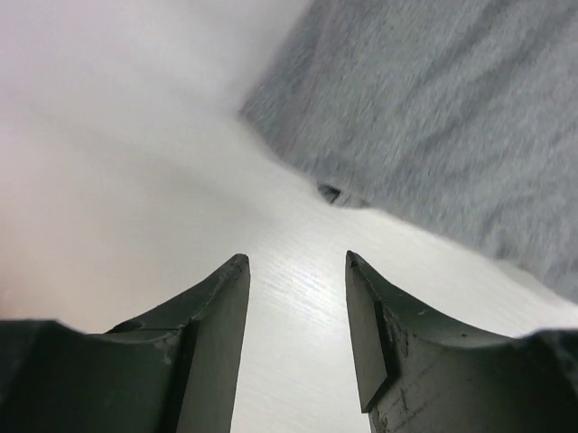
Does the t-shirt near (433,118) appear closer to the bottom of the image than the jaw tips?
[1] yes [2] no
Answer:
2
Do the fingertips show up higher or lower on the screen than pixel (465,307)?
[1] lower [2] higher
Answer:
2
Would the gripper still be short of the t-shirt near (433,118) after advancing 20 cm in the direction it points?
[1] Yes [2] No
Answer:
2
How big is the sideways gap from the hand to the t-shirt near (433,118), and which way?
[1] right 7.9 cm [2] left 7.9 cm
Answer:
1
